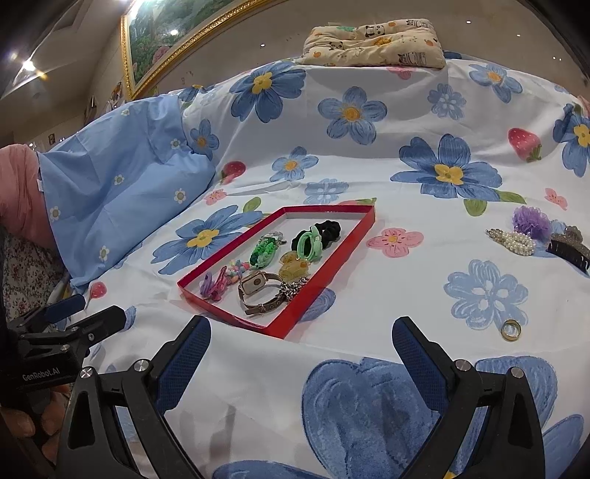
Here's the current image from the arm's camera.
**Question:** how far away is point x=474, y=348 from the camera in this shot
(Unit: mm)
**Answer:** 140

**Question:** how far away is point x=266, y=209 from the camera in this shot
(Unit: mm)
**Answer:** 544

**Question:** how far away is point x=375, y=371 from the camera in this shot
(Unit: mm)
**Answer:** 129

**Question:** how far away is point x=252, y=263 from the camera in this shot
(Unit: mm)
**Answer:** 350

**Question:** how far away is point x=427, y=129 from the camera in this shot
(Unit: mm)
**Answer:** 456

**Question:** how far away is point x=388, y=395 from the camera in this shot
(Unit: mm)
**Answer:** 115

